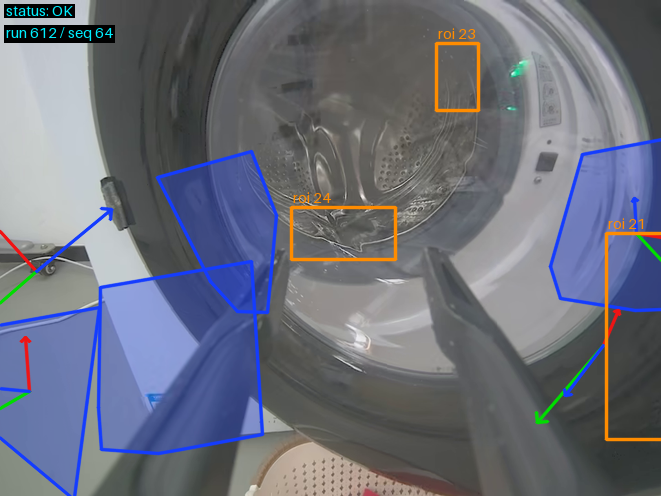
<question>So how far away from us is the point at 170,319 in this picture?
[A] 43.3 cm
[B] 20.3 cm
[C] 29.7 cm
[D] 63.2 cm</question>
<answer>A</answer>
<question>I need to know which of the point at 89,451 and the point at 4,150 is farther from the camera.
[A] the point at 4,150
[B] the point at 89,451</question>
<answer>A</answer>
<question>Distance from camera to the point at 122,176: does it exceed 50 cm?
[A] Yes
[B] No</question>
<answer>B</answer>
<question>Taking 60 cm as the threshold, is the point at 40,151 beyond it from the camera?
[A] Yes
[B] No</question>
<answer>A</answer>
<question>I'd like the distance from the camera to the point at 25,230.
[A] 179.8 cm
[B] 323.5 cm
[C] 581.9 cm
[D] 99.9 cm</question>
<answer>D</answer>
